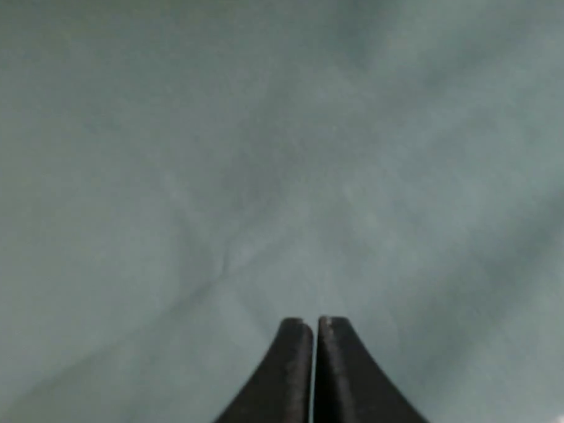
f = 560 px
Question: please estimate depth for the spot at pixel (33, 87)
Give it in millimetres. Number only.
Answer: 169

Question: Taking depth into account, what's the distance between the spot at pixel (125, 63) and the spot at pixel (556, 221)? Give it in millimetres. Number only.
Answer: 135

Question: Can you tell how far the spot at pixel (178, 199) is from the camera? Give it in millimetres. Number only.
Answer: 173

